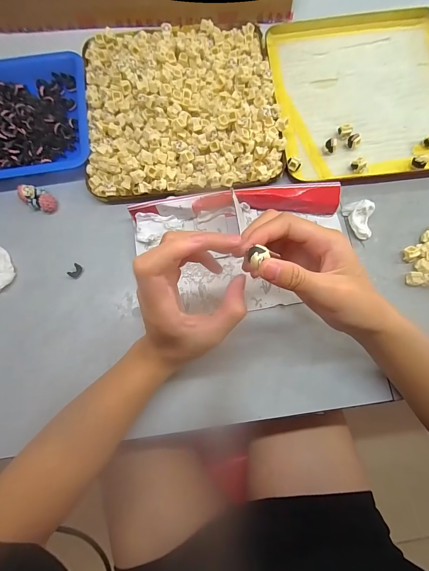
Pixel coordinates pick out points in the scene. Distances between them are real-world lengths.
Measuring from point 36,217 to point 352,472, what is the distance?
54.2 centimetres

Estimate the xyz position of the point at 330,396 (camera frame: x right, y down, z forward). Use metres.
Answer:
(0.121, 0.115, 0.284)

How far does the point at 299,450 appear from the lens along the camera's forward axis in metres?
0.416

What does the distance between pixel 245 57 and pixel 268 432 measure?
1.774 feet

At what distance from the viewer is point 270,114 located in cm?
31.7

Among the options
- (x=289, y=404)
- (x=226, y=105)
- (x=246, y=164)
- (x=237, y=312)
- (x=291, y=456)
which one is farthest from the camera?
(x=291, y=456)

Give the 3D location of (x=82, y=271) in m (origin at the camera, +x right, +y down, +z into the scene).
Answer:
(-0.151, -0.016, 0.312)

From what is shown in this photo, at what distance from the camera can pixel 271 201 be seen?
1.009 feet

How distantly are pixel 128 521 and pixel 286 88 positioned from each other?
61.3 centimetres

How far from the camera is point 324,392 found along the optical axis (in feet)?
0.936

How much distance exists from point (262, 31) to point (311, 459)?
0.603 m

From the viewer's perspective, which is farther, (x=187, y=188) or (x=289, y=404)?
(x=187, y=188)

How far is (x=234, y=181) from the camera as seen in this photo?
0.316 m

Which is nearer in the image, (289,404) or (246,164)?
(289,404)

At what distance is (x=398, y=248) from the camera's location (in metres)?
0.315

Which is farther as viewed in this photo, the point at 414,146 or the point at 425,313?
the point at 414,146

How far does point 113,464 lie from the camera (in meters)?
0.369

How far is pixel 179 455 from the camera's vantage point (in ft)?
1.360

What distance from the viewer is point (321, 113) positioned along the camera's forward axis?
355 mm

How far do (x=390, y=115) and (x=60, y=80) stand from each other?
431 mm

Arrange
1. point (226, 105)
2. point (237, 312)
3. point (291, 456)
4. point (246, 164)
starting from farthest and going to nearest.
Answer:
point (291, 456), point (226, 105), point (246, 164), point (237, 312)

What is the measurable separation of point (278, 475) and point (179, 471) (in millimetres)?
149

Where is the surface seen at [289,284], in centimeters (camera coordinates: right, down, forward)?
(5.3, -0.1, 19.5)
